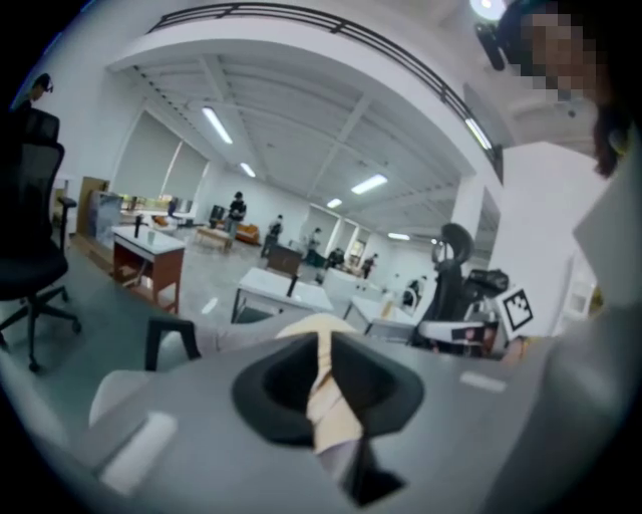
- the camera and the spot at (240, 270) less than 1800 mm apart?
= No
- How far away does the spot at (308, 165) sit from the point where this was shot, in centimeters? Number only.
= 353.8
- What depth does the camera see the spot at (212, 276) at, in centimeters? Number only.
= 229.3
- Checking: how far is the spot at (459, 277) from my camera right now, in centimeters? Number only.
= 36.3
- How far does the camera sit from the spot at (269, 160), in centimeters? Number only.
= 390.3
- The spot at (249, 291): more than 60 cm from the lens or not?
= Yes
